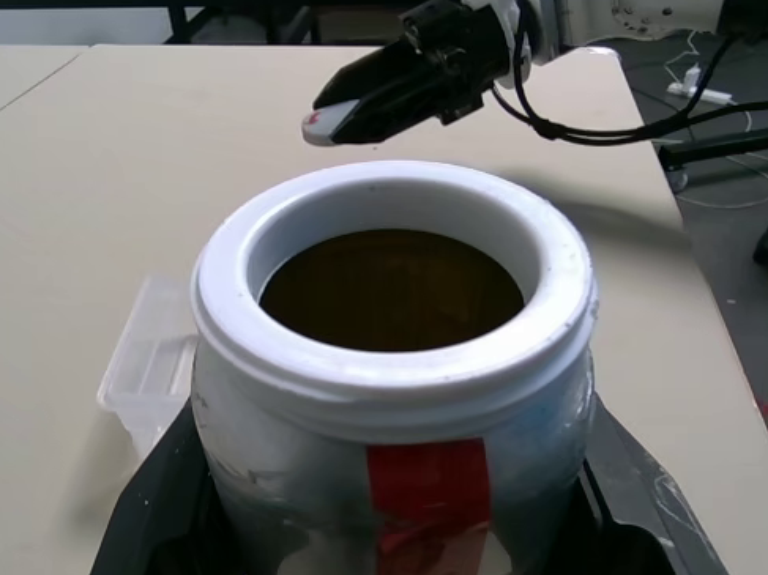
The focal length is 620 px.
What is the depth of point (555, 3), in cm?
36.4
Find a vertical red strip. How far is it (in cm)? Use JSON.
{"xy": [431, 492], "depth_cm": 6.8}
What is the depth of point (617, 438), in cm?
8.9
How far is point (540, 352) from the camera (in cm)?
6.5
